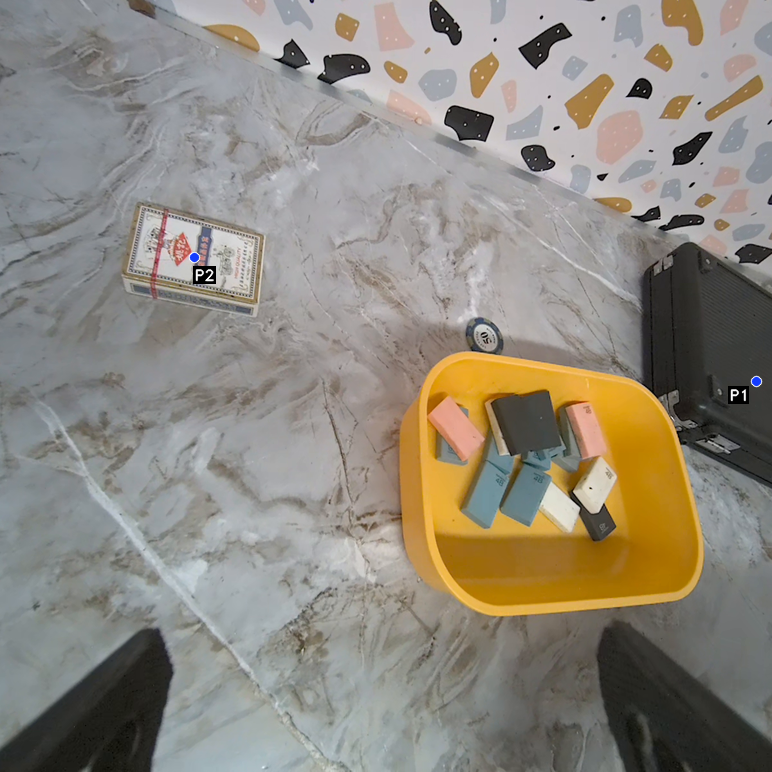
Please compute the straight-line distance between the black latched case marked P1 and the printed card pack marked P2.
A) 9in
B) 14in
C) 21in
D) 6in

C

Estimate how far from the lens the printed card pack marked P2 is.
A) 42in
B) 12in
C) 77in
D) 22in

B

